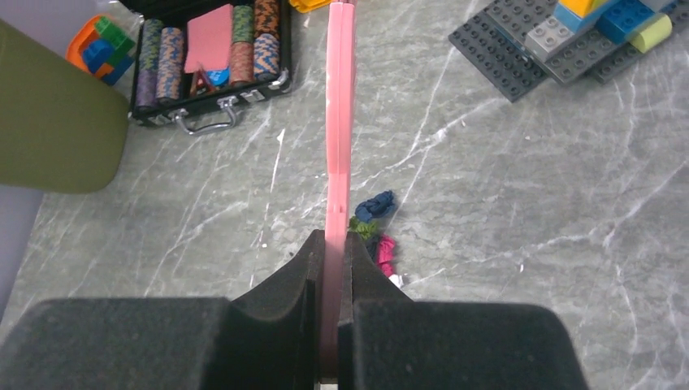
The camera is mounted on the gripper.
Prompt: How far does point 640,19 sit from point 155,242?
Options: 1.325 m | 0.688 m
Response: 0.688 m

Prompt: depth of point 375,213
Options: 0.260 m | 0.437 m
Response: 0.437 m

Prompt: Less than 0.7 m between the lens and point 642,158?
Options: No | Yes
Response: Yes

Prompt: How far does point 400,84 lie from the point of view of this shot?
Options: 0.488 m | 0.301 m
Response: 0.488 m

Prompt: Of point 275,150 and point 640,19, which sits deeper in the scene?
Options: point 275,150 | point 640,19
Response: point 275,150

Prompt: Give the depth of point 155,242 relative to the camera.
Options: 0.563 m | 0.985 m
Response: 0.563 m

